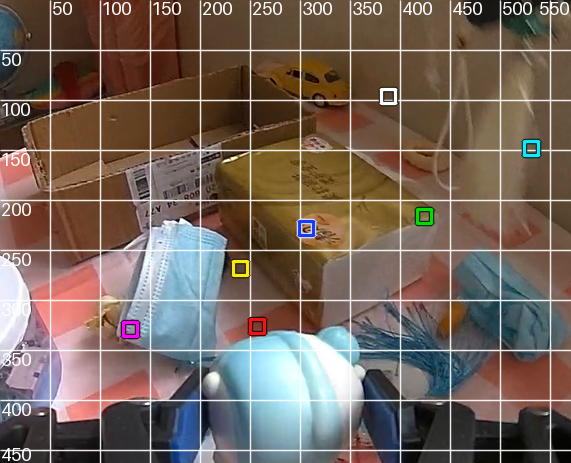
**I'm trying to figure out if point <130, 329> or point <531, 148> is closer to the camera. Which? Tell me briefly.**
From the camera's viewpoint, the closer of point <130, 329> and point <531, 148> is point <130, 329>.

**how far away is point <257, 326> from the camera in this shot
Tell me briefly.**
Seen from the camera, point <257, 326> lies at a depth of 30.4 cm.

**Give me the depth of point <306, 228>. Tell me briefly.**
Point <306, 228> sits 28.5 cm from the camera.

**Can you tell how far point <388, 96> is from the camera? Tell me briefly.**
Looking through the camera, point <388, 96> is about 53.9 cm away.

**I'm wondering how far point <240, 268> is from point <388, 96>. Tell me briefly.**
The real-world distance between point <388, 96> and point <240, 268> is approximately 30.8 cm.

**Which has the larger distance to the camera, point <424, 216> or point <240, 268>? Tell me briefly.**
From the camera's viewpoint, the farther of point <424, 216> and point <240, 268> is point <240, 268>.

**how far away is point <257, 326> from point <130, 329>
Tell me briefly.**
Going straight from point <130, 329> to point <257, 326> covers 8.6 cm.

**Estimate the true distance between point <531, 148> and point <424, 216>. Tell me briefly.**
Measured point to point, point <531, 148> and point <424, 216> are 18.8 cm apart.

